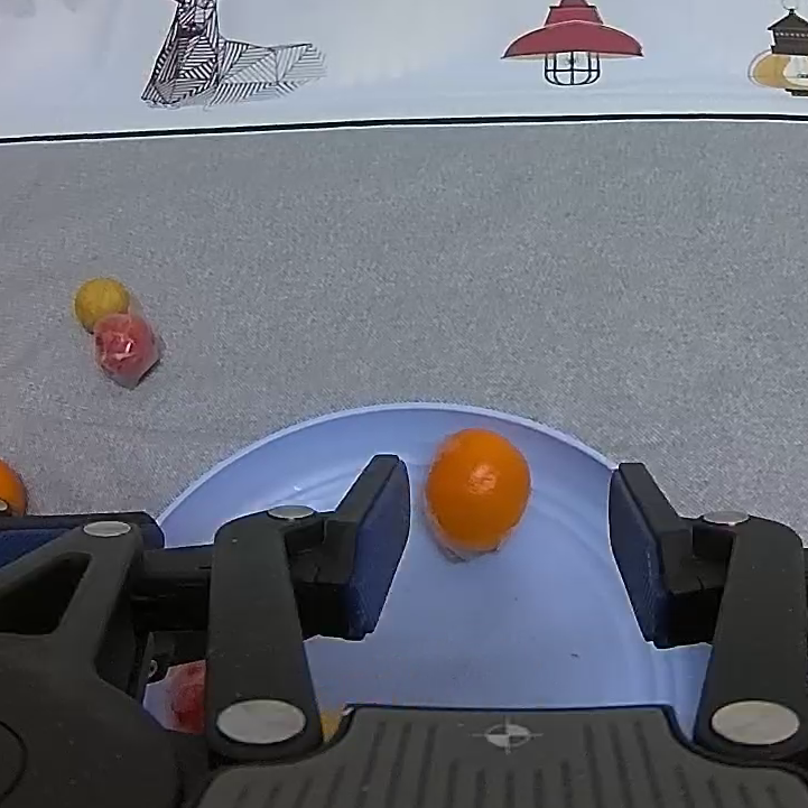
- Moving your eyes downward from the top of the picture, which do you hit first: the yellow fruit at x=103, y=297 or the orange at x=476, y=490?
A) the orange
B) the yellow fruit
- B
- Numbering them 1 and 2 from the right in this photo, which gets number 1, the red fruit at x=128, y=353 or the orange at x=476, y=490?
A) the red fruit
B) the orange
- B
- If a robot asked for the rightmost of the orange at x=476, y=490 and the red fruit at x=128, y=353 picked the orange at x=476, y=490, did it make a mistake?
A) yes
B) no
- B
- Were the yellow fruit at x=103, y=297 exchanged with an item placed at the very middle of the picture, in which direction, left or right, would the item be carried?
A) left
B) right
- A
